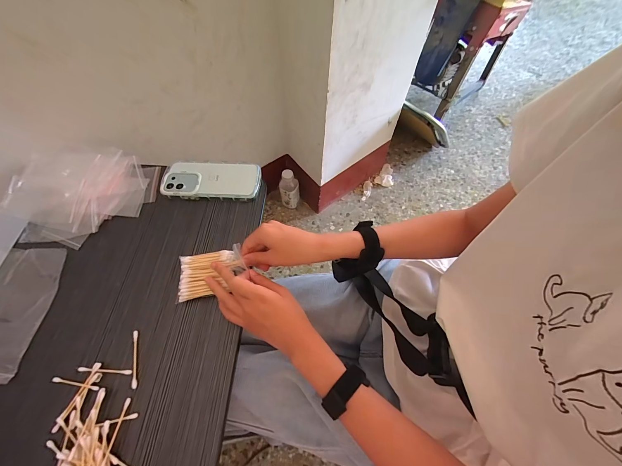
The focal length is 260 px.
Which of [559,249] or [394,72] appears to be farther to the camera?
[394,72]

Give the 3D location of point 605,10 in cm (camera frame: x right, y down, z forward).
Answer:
(185.9, -140.6, 167.0)

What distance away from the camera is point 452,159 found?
115.6 cm

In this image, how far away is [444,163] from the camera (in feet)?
3.756

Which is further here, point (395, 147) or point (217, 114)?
point (395, 147)

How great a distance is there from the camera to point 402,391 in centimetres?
36.9

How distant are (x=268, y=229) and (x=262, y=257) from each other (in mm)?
45

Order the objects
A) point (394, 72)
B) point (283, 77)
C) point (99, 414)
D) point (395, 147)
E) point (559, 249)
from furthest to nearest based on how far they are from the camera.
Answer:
point (395, 147) > point (394, 72) > point (283, 77) > point (99, 414) > point (559, 249)

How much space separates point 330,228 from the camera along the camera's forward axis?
3.280 ft

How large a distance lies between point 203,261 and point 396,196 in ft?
2.823

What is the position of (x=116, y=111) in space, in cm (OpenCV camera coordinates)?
(-38.6, -24.2, 52.6)

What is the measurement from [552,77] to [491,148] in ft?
2.204

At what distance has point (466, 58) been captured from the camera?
0.987 metres

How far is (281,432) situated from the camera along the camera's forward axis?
0.359 meters

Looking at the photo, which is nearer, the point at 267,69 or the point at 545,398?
the point at 545,398

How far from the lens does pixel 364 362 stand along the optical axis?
0.438 metres

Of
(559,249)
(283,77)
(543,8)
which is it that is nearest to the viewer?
(559,249)

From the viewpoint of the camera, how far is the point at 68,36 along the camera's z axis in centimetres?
41.9

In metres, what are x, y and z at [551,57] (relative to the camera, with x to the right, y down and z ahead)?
(1.324, -0.966, 1.459)

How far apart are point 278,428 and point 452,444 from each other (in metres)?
0.219

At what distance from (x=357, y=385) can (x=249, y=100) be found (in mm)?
690

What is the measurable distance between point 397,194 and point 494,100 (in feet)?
2.587

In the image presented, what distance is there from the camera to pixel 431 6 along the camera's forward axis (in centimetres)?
64.6
